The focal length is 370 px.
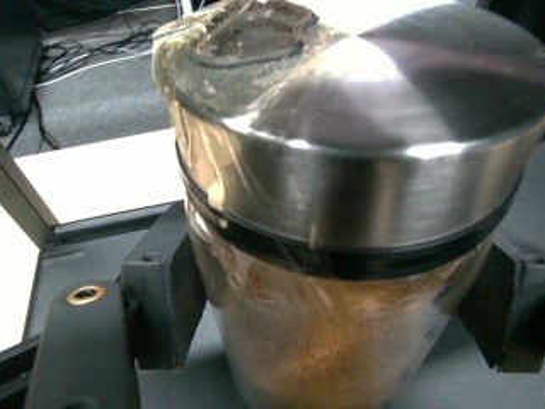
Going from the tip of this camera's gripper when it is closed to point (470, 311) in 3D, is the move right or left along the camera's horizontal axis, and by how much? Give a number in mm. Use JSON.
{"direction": "right", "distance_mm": 32}

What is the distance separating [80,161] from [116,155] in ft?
0.072

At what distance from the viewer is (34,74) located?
5.340 ft

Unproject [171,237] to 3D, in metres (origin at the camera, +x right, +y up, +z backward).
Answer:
(-0.022, -0.007, -0.082)

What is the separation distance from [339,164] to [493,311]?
5.8 cm

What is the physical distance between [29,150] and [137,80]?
0.545 m

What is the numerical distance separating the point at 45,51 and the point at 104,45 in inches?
10.55

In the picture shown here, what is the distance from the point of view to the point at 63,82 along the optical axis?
1675 mm

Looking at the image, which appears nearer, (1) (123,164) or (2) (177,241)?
(2) (177,241)

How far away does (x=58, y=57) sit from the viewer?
1786 mm

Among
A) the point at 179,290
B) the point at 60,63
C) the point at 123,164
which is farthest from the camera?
the point at 60,63

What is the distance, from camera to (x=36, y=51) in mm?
1709

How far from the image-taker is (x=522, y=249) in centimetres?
7.2

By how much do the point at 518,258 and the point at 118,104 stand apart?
65.38 inches

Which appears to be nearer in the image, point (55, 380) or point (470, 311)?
point (55, 380)

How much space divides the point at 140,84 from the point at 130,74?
0.390 ft

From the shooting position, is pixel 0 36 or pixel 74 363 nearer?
pixel 74 363

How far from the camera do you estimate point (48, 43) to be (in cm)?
184.7

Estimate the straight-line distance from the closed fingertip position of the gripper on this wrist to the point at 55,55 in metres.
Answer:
2.103

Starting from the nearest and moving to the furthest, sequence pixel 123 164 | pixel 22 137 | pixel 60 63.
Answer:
pixel 123 164, pixel 22 137, pixel 60 63

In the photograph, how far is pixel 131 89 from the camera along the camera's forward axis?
1612 millimetres

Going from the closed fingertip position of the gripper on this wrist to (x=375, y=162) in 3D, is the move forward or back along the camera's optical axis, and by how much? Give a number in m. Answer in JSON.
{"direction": "back", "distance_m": 0.070}

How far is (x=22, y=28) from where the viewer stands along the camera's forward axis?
5.340ft

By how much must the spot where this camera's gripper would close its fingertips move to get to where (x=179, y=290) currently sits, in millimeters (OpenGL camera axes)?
(-35, -10, 35)

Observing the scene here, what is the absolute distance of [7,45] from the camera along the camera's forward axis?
145.5cm

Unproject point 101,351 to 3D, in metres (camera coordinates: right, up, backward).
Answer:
(-0.025, -0.022, -0.055)

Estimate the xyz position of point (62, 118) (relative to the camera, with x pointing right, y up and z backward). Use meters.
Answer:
(-0.818, 0.336, -1.477)
